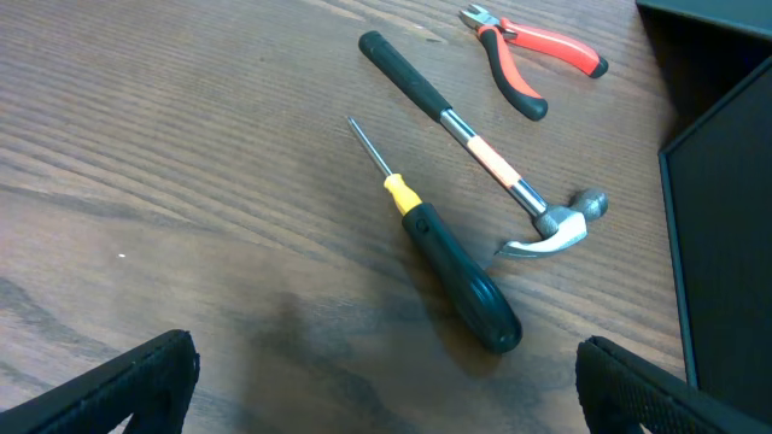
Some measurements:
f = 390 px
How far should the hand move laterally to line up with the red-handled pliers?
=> 8 cm to the right
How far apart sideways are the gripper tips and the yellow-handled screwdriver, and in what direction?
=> 4 cm to the right
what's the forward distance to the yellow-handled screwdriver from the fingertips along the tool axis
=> 7 cm
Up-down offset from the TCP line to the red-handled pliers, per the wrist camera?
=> 7 cm up
